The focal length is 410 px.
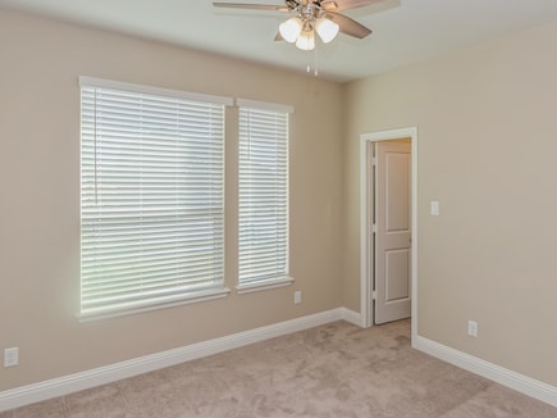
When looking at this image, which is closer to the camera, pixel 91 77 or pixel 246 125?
pixel 91 77

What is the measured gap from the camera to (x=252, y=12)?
8.93 feet

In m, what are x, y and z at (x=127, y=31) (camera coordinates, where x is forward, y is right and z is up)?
(3.17, -1.14, 1.36)

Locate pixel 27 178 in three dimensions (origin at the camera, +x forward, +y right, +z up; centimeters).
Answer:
(298, -173, 21)

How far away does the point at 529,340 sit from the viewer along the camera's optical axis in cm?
299

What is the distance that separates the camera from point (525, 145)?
116 inches

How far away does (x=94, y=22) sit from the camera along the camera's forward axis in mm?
3004

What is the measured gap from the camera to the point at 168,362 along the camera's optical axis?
142 inches

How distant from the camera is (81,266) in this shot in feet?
10.5

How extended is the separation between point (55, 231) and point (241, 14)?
202 centimetres

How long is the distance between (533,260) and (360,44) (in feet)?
7.01

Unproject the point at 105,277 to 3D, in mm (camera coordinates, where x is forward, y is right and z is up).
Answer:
(3301, -1320, -521)

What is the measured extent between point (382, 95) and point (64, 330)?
136 inches

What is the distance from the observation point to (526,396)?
2.95 m

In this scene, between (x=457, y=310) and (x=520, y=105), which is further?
(x=457, y=310)

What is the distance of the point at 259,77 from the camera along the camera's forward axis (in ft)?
13.0

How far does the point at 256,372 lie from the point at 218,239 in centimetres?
119

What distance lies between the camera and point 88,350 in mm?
3268

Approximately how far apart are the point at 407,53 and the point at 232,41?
1509 millimetres

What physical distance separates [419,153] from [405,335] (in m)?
1.86
